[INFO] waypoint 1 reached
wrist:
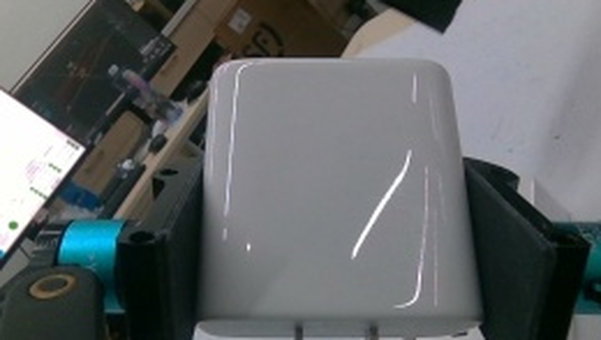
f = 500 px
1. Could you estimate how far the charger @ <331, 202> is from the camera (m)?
0.08 meters.
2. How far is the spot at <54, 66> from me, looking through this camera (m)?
1.70 meters.
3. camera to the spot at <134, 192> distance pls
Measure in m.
1.45 meters.
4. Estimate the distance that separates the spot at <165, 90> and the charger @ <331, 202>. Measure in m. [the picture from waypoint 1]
2.70 meters.
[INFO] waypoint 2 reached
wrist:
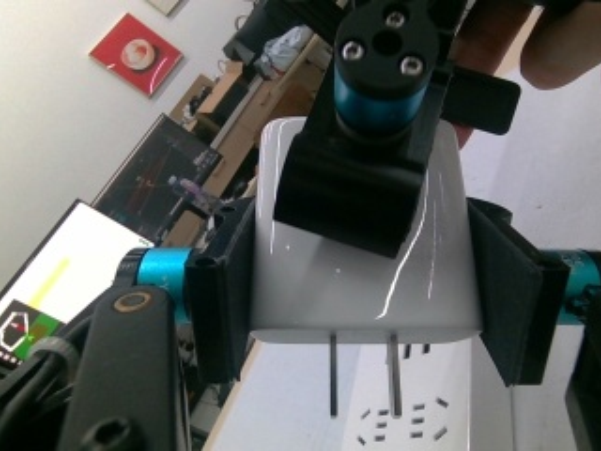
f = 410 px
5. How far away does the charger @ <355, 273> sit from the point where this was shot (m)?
0.09 meters.
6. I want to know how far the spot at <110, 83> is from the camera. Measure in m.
3.15 meters.
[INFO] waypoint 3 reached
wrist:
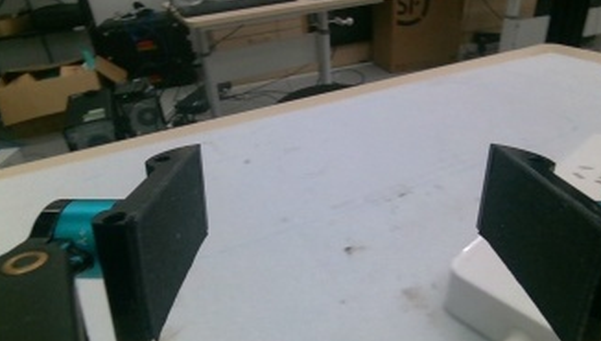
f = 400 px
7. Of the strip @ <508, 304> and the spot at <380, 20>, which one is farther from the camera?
The spot at <380, 20>.
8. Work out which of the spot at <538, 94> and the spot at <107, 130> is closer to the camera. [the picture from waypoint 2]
The spot at <538, 94>.
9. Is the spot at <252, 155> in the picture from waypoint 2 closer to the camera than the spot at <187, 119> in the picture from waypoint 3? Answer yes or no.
No.
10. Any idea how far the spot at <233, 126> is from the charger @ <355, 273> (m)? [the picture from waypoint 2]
2.87 meters.
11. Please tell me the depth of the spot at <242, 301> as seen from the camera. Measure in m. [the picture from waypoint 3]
0.24 meters.
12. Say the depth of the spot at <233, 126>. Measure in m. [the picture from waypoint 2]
2.83 meters.
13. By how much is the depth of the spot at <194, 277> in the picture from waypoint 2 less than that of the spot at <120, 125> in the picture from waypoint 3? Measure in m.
1.46 meters.
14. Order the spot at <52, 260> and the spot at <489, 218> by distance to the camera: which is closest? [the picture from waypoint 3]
The spot at <52, 260>.
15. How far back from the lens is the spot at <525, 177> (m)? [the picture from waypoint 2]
0.27 meters.
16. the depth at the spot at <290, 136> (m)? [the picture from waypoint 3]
0.42 meters.
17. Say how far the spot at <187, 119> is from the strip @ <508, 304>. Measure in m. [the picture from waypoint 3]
2.18 meters.
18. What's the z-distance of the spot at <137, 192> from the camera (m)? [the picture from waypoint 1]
1.43 meters.
